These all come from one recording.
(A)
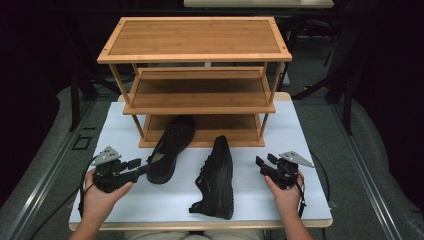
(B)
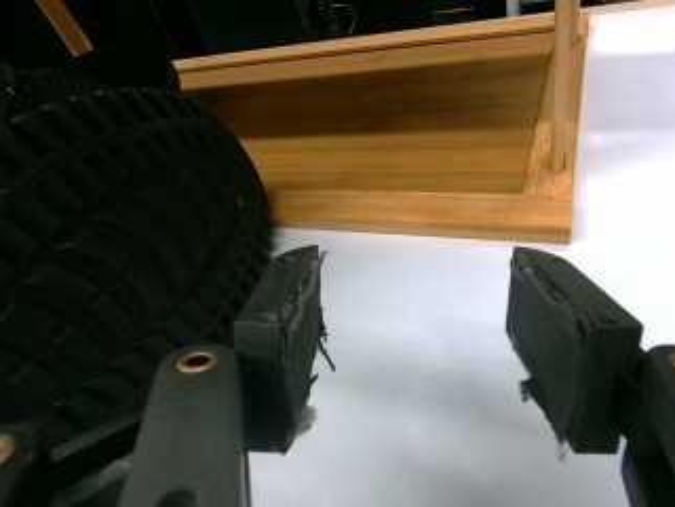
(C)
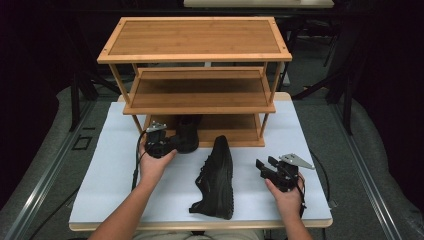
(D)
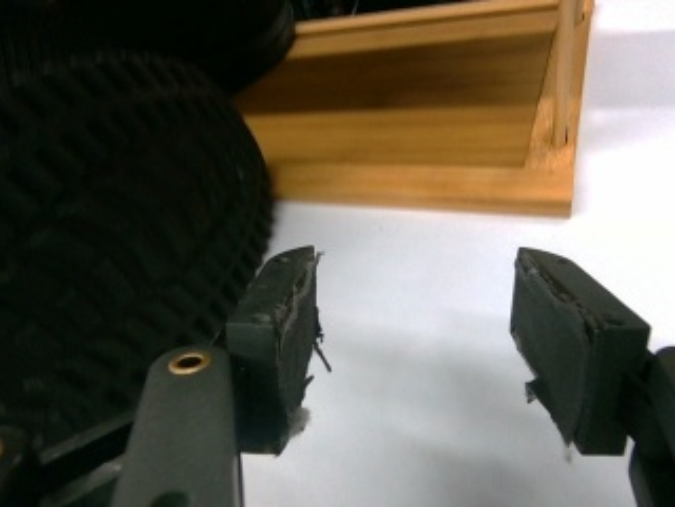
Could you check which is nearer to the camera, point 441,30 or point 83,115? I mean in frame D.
point 83,115
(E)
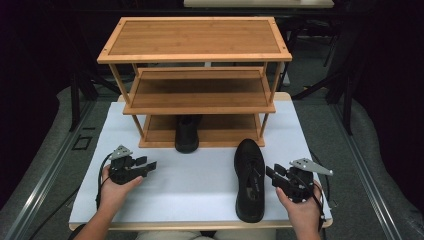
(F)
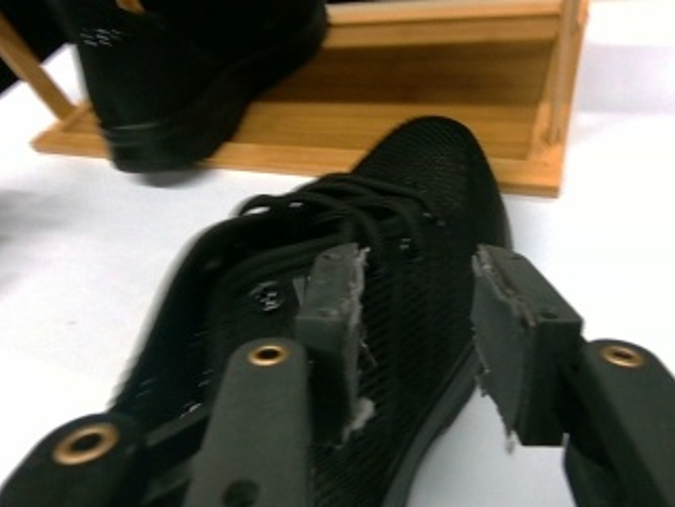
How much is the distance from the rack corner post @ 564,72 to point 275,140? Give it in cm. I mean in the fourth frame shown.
16.8
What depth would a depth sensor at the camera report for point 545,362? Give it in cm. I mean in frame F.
7.1
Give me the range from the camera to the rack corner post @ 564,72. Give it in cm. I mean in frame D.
17.7
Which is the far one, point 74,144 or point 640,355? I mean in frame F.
point 74,144
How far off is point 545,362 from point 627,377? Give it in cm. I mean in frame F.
1.2
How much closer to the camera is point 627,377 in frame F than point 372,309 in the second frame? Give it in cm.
12.4
